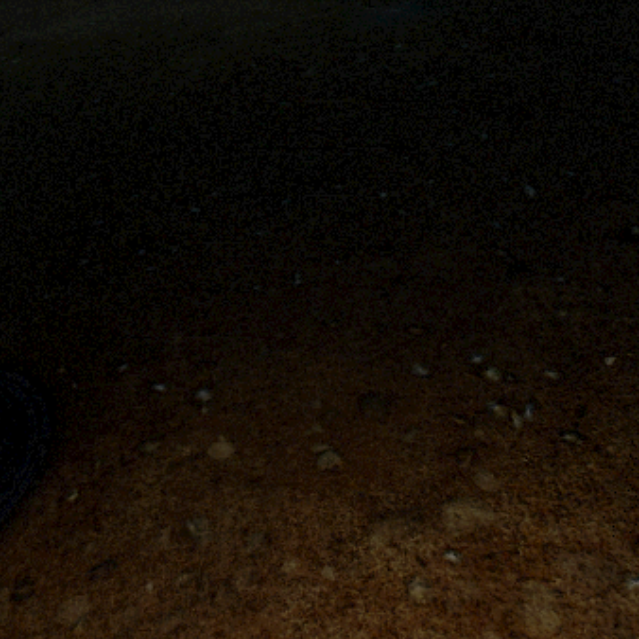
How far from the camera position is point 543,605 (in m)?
1.37

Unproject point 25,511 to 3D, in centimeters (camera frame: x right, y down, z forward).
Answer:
(-82, 53, 162)

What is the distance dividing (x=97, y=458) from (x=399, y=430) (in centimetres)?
87

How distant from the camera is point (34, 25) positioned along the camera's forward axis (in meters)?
7.79

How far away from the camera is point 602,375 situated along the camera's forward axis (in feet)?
6.13

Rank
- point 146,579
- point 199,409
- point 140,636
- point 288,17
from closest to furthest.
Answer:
point 140,636 < point 146,579 < point 199,409 < point 288,17

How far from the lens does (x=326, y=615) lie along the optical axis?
1.37m

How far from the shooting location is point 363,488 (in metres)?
1.61

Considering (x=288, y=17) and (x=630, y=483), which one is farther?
(x=288, y=17)

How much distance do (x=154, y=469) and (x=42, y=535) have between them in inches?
13.2

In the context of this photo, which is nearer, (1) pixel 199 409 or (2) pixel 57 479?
(2) pixel 57 479

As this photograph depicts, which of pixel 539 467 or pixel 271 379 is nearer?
pixel 539 467

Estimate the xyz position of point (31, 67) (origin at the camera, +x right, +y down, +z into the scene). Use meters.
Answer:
(-3.07, -2.69, 5.79)

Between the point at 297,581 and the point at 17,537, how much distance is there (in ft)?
2.50

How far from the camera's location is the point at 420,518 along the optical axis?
60.2 inches

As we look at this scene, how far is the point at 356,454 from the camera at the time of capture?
1.70 meters

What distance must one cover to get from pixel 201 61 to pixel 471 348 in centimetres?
390

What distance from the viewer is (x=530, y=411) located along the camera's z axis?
70.2 inches

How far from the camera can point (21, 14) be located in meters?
8.82

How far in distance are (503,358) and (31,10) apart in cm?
1022

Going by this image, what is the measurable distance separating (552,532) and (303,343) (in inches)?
34.9

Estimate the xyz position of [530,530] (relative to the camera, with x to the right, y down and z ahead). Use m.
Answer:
(0.44, 0.45, 1.50)

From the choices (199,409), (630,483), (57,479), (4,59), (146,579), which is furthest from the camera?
(4,59)
